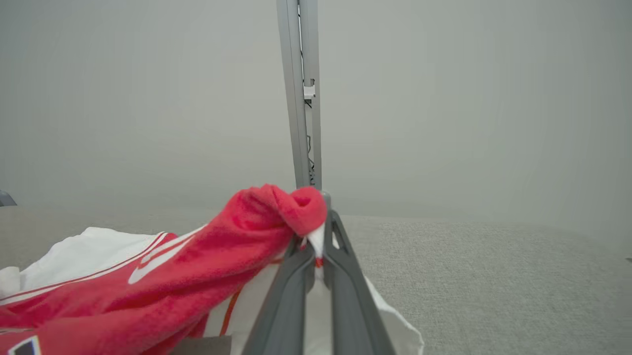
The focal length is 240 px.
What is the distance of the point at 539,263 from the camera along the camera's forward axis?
0.864ft

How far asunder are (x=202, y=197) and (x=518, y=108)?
27.75 inches

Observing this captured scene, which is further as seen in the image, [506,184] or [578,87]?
[506,184]

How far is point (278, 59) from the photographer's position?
1.428 feet

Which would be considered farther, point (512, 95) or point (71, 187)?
point (71, 187)

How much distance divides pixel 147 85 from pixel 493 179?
745 millimetres

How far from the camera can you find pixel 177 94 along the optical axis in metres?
0.487

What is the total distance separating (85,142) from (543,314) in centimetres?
85.5

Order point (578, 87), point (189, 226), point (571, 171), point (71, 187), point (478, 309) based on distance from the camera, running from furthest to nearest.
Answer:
1. point (71, 187)
2. point (571, 171)
3. point (578, 87)
4. point (189, 226)
5. point (478, 309)

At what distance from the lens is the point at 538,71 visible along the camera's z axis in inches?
15.63

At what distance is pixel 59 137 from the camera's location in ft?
1.834

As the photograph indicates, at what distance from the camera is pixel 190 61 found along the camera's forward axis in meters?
0.453

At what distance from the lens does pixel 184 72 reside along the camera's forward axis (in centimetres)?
46.3

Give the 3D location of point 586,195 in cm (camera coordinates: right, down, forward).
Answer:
(58.7, 4.0, 49.9)

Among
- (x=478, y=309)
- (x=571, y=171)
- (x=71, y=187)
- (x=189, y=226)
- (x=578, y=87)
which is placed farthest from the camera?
(x=71, y=187)

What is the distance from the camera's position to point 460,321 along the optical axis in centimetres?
20.1

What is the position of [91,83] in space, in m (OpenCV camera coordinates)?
(-0.465, -0.195, 0.487)

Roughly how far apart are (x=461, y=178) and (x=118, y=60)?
2.420ft

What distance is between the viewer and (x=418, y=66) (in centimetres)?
42.0

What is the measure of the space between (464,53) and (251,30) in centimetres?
36.3

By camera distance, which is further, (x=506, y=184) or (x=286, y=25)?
(x=506, y=184)

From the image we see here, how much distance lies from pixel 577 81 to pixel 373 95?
34.8 cm

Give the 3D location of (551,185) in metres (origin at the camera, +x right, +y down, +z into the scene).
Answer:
(0.502, 0.018, 0.500)
